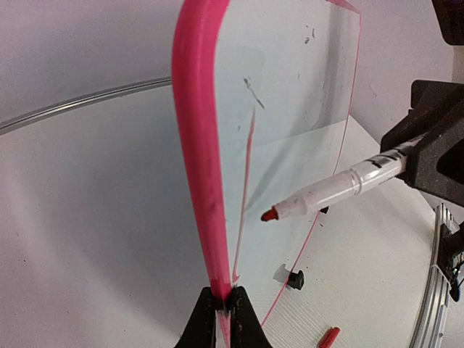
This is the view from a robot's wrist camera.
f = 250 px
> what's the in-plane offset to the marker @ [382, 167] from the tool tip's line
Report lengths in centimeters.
Adjust 5.2 cm right and 5.7 cm up.
